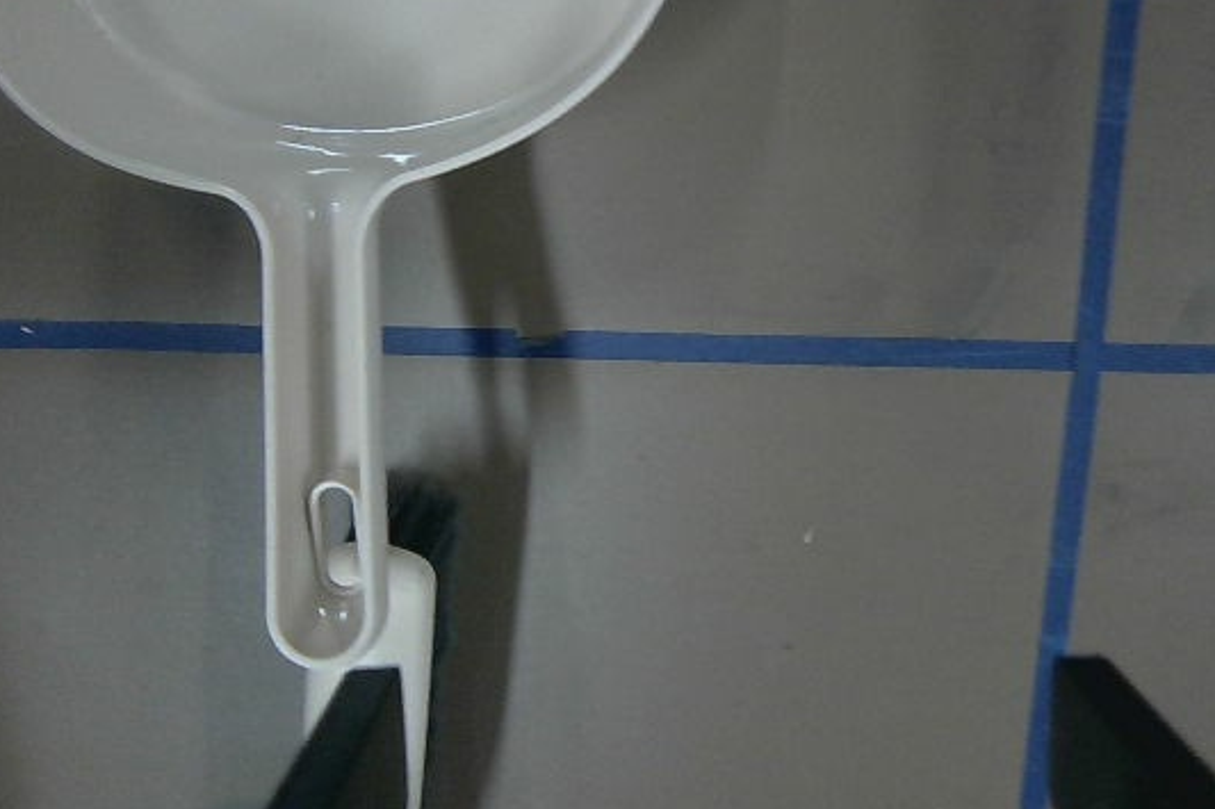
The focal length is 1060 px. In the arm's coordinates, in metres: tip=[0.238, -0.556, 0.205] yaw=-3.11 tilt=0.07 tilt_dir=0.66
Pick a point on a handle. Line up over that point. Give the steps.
Handle: pixel (317, 251)
Going straight down, the gripper lands at: (716, 393)
Offset right in the image ≈ -0.107 m
Offset up in the image ≈ 0.055 m
Image right, in the arm's axes = (cos(yaw), sin(yaw)) = (cos(-3.11), sin(-3.11)) = (-1.000, -0.032)
Image up, in the arm's axes = (-sin(yaw), cos(yaw)) = (0.032, -1.000)
Move = offset right · image right + offset up · image up = -0.107 · (-1.000, -0.032) + 0.055 · (0.032, -1.000) = (0.109, -0.052) m
Target = tip + move = (0.238, -0.556) + (0.109, -0.052) = (0.347, -0.608) m
Distance to move = √(0.109² + (-0.052)²) = 0.121 m
Lined up before moving (within 0.02 m)? 0.121 ≥ 0.02, so no
